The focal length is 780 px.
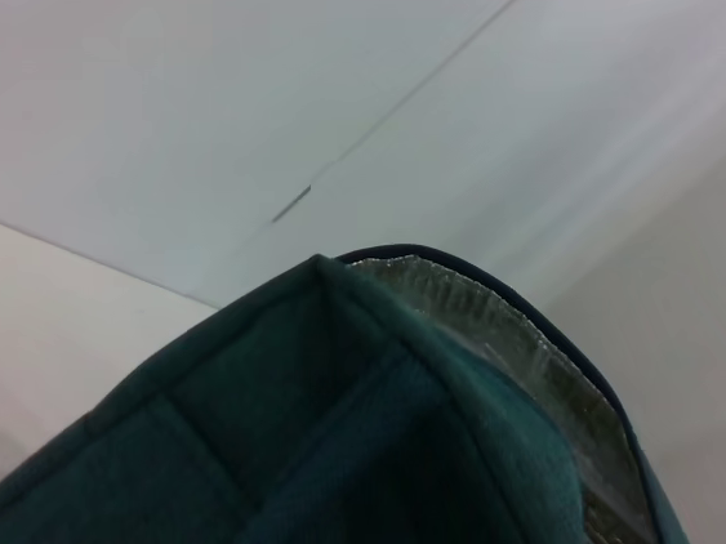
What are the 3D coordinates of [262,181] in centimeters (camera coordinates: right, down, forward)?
(-7.8, -7.1, 60.8)

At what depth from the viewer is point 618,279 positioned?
1673mm

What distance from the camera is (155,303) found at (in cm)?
61.2

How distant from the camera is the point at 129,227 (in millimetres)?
552

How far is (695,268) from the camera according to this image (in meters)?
1.64

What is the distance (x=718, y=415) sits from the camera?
160.6 cm

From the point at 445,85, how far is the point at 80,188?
32.3cm

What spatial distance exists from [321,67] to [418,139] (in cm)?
18.8

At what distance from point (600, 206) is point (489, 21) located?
0.73 meters

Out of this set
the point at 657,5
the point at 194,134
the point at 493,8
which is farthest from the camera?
the point at 657,5

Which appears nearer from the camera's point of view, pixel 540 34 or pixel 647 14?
pixel 540 34

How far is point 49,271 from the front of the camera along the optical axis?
1.623 ft

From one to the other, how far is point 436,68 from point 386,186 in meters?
0.14

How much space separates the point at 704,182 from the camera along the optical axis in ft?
5.42

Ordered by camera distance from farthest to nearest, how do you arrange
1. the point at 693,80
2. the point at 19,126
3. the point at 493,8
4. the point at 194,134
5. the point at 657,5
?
1. the point at 693,80
2. the point at 657,5
3. the point at 493,8
4. the point at 194,134
5. the point at 19,126

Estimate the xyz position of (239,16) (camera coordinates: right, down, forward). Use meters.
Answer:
(-0.072, -0.150, 0.459)

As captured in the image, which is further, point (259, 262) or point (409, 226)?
point (409, 226)

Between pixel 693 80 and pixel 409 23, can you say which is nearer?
pixel 409 23

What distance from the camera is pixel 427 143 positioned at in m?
0.73

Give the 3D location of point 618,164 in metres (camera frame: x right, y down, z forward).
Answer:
(0.376, -0.159, 1.173)

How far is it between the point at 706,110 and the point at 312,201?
82.0cm

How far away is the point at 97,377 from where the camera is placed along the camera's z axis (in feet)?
1.47

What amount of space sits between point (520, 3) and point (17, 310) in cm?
45.1
